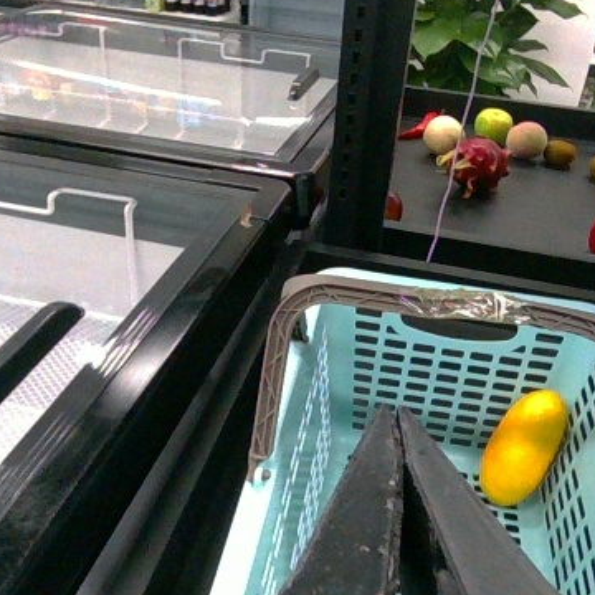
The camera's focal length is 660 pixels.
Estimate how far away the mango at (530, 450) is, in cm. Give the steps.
True span ~ 5.8 cm
Opposite edges: (495, 431), (551, 462)
Span in pixels = sqrt((551 - 495)**2 + (462 - 431)**2) = 64 px
Distance = focal length * true span / span in pixels = 660 * 5.8 / 64 = 59.8 cm
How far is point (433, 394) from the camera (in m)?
0.669
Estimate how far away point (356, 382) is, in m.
0.676
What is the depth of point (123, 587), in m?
0.492
